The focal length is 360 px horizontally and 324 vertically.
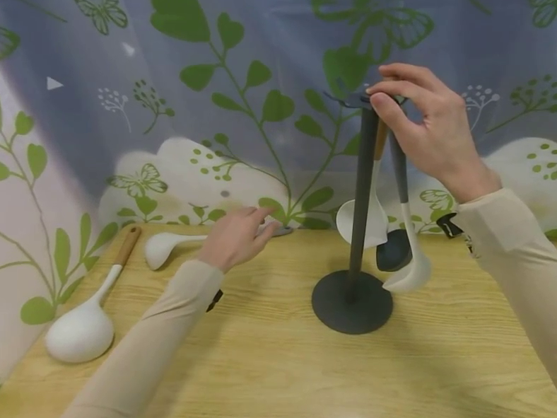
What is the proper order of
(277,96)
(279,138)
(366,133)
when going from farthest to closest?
(279,138)
(277,96)
(366,133)

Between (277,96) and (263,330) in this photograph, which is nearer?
(277,96)

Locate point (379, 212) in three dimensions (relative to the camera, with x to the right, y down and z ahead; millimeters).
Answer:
(156, 6, 540)

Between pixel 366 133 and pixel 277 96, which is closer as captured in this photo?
pixel 366 133

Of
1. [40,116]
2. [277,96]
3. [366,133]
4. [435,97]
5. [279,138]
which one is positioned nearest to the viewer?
[435,97]

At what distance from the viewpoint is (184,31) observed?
18.68 inches

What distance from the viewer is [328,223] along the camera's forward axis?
2.467 feet

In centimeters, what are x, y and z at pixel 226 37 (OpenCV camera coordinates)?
(-6.8, -25.0, 46.4)

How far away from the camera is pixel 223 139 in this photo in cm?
60.6

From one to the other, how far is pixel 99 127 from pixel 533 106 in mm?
725

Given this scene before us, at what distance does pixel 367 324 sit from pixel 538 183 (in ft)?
1.374

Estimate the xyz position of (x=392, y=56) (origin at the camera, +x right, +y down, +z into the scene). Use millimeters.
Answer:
(157, -234, 469)

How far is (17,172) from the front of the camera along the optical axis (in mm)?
553

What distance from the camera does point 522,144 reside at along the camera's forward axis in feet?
1.834

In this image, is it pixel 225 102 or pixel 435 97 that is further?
pixel 225 102

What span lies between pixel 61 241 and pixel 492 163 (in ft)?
2.492

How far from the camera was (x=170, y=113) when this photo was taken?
592 millimetres

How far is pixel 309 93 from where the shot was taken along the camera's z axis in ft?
1.613

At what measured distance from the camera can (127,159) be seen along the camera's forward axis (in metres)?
0.721

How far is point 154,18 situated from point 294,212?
42.9cm

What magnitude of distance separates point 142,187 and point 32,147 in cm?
20.6

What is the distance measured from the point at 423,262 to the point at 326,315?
22.3cm

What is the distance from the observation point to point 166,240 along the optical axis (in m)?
0.716
